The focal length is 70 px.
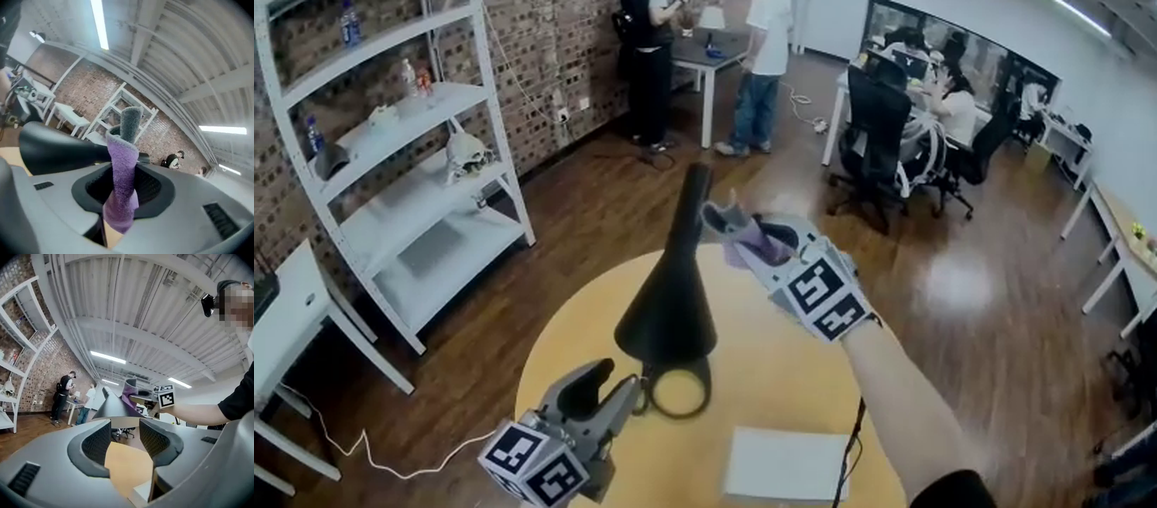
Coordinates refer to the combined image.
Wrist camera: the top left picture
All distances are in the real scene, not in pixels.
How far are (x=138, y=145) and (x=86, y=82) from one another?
8.570 feet

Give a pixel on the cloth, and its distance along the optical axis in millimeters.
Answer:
(122, 164), 80 millimeters

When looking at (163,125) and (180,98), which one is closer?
(180,98)

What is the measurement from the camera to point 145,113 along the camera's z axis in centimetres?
197.9

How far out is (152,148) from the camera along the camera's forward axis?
231.3 centimetres

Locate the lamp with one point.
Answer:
[59, 146]

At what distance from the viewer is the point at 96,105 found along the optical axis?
82.74 inches

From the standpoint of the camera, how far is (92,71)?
2025 mm

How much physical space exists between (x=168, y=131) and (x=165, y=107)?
0.78m

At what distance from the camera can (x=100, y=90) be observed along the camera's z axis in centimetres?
209.0

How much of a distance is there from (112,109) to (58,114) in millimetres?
1917

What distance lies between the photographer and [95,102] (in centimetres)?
209.5

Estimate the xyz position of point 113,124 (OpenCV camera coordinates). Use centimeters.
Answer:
(-38.5, -8.0, 216.1)

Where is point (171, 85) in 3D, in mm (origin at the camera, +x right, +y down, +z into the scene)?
(1313, -1189, 1846)

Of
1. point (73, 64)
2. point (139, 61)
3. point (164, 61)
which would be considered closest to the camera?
point (164, 61)

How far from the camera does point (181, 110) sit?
1.93 m

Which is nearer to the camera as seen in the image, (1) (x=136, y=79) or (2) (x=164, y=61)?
(2) (x=164, y=61)

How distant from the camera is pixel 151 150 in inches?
91.01

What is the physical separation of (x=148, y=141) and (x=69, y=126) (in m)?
2.59
